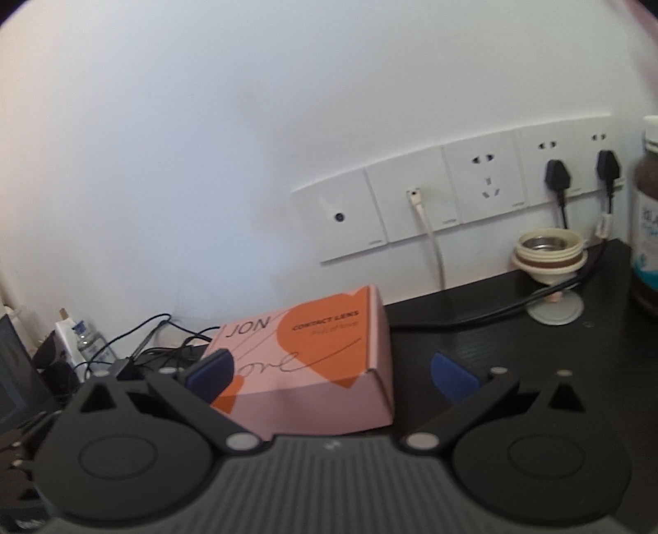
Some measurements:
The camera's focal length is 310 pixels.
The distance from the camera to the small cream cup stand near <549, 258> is 9.6 inches.
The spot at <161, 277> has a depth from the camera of 17.0 inches.
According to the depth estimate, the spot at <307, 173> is 12.9 inches from the camera.
